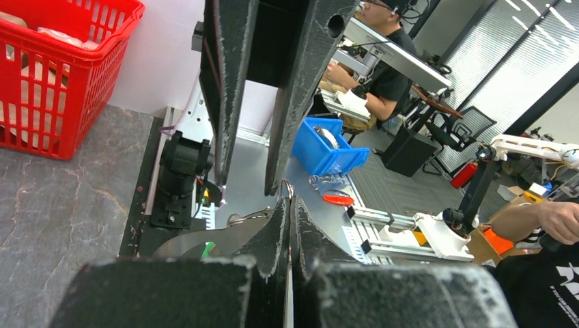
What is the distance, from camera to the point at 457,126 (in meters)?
3.916

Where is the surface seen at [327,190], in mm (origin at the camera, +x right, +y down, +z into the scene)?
(97, 75, 861)

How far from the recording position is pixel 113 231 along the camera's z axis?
1.576 feet

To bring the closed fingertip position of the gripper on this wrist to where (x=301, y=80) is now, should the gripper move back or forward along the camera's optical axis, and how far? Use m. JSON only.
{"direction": "back", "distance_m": 0.019}

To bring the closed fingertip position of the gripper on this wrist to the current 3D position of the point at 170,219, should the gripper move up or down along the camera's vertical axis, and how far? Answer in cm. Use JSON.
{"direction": "down", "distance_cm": 8.0}

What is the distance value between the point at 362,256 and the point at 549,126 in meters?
4.211

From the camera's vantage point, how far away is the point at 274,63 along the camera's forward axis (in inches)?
6.65

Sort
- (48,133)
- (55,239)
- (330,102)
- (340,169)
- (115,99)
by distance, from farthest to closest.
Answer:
(330,102) > (340,169) > (115,99) > (48,133) > (55,239)

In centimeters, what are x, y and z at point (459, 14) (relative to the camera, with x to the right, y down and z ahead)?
(247.1, -225.8, 437.4)

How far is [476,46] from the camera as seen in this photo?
13.964ft

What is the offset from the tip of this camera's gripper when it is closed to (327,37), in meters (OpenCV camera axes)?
(0.016, -0.074, -0.021)

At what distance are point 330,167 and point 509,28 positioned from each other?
4.588m

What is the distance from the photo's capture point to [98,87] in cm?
52.2

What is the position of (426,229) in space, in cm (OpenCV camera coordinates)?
(39.6, 19.4, 88.1)

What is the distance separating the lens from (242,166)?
76.9 cm

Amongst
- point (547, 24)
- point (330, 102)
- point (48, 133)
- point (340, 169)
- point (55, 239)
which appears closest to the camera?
point (55, 239)

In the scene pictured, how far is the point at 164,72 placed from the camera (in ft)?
2.402

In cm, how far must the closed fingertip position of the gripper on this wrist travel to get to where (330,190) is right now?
73.0

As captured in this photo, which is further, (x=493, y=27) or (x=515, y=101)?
(x=493, y=27)

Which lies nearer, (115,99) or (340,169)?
(115,99)

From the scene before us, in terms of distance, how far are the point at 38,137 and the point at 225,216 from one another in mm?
349

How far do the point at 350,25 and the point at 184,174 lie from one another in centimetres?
64.4

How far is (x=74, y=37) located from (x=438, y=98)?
3.664 metres

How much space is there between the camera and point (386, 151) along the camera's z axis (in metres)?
3.497

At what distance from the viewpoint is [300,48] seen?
0.128 m

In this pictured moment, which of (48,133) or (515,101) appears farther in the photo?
(515,101)

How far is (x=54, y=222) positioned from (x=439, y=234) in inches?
35.70
